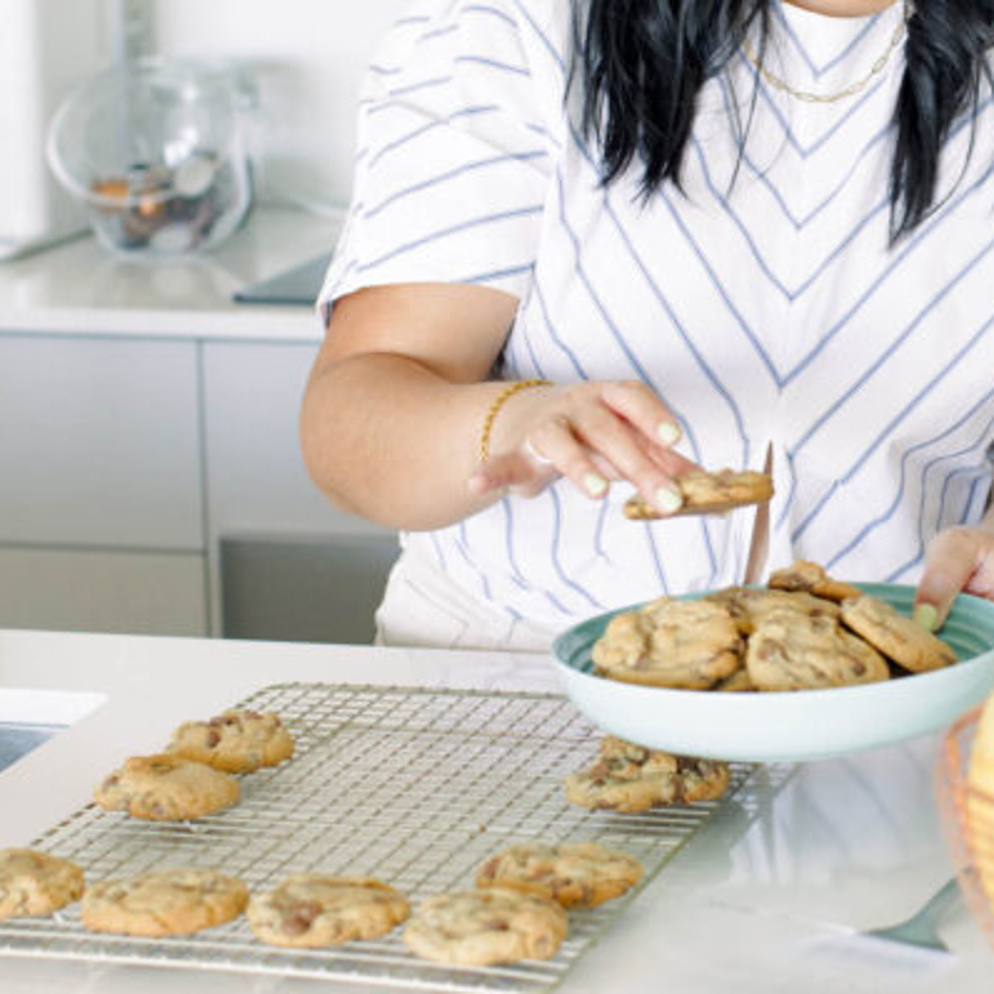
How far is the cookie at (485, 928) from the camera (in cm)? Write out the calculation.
Endpoints: (402, 928), (568, 928)
Real size ≈ 6.5 cm
Apparent size = 568 − 402 = 166 px
Focal length ≈ 2640 px
Distance = focal length × real size / apparent size = 2640 × 6.5 / 166 = 103.4 cm
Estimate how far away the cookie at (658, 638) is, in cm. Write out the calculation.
Endpoints: (593, 643), (743, 643)
Real size ≈ 6.6 cm
Apparent size = 743 − 593 = 150 px
Distance = focal length × real size / apparent size = 2640 × 6.6 / 150 = 116.2 cm
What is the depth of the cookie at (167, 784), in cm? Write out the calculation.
Endpoints: (98, 789), (240, 788)
Real size ≈ 6.4 cm
Apparent size = √((240 − 98)² + (789 − 788)²) = 142 px
Distance = focal length × real size / apparent size = 2640 × 6.4 / 142 = 119.0 cm
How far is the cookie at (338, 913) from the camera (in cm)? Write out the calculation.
Endpoints: (246, 913), (409, 913)
Real size ≈ 6.5 cm
Apparent size = 409 − 246 = 163 px
Distance = focal length × real size / apparent size = 2640 × 6.5 / 163 = 105.3 cm
